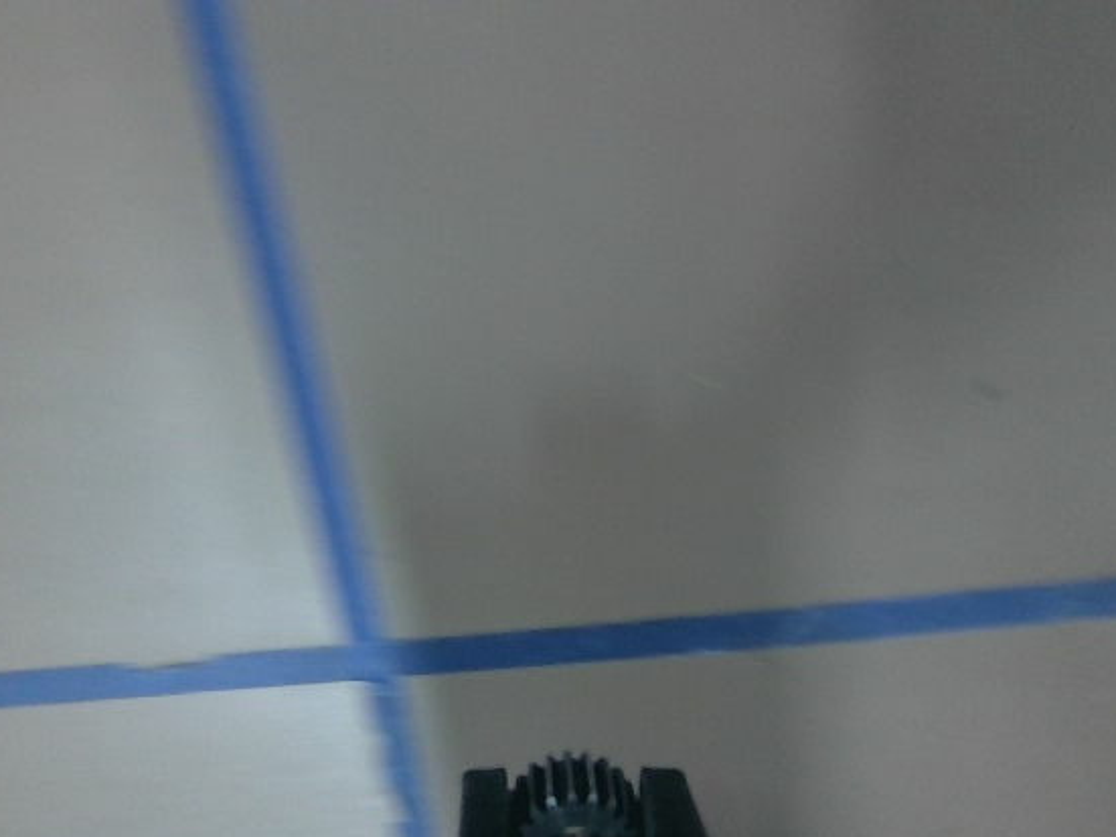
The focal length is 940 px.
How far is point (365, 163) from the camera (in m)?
0.210
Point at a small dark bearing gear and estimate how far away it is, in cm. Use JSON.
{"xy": [572, 801], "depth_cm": 14.5}
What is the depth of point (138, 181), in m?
0.215
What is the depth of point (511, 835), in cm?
13.7
